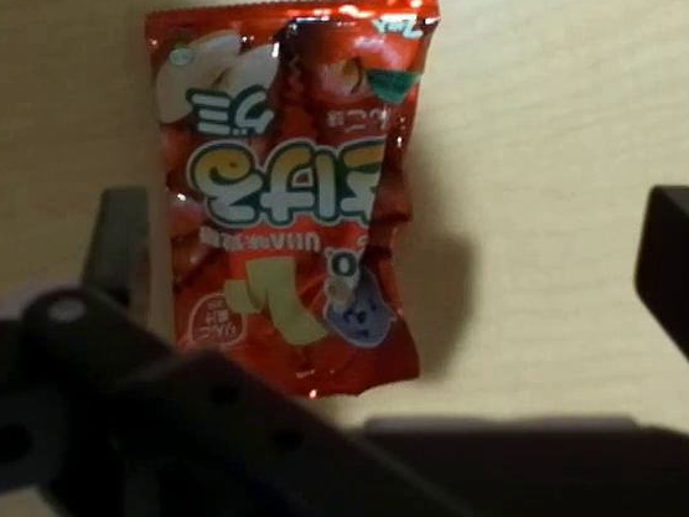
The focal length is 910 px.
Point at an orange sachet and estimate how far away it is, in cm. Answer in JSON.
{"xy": [288, 195], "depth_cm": 33.1}
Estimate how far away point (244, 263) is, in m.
0.341
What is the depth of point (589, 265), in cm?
34.1
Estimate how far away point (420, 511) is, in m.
0.074
